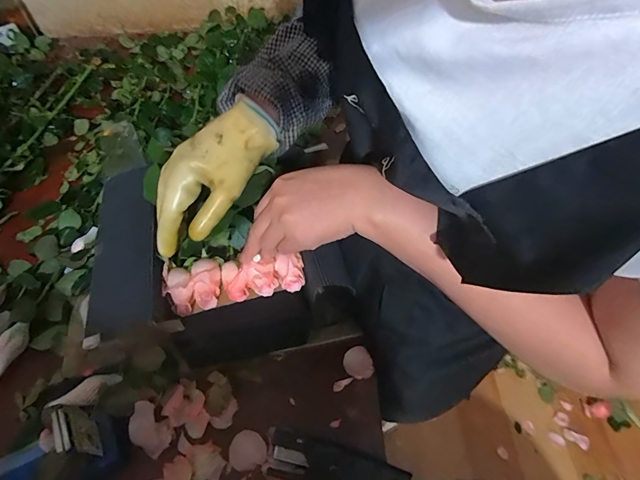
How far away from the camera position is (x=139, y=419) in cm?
41.9

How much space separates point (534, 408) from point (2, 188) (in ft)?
5.348

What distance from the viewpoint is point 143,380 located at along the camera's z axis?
442 millimetres

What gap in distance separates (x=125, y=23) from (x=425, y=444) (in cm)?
159.3

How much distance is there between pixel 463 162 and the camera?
216 millimetres

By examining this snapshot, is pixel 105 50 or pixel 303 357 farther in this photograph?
pixel 105 50

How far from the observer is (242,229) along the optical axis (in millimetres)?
418

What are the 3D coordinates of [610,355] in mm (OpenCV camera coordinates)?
(199, 80, 277)

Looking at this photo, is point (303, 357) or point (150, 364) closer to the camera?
point (150, 364)

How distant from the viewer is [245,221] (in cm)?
41.8

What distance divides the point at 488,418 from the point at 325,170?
52.23 inches

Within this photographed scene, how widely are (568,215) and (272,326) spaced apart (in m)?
0.378

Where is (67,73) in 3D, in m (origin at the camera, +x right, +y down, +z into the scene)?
(-0.643, -0.424, 0.865)

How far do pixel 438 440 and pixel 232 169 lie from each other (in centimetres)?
124.3

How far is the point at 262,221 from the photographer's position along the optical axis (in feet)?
1.120

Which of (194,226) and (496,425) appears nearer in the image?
(194,226)

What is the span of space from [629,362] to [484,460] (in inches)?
45.17

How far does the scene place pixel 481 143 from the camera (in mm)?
205

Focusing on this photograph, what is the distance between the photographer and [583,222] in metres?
0.179

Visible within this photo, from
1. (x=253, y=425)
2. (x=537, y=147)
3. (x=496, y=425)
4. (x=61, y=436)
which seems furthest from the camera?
(x=496, y=425)

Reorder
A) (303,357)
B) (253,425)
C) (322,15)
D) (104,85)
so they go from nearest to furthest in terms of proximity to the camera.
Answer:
(322,15) → (253,425) → (303,357) → (104,85)

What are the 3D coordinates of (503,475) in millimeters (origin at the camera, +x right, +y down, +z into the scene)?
(546, 713, 1174)

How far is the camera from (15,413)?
0.428m
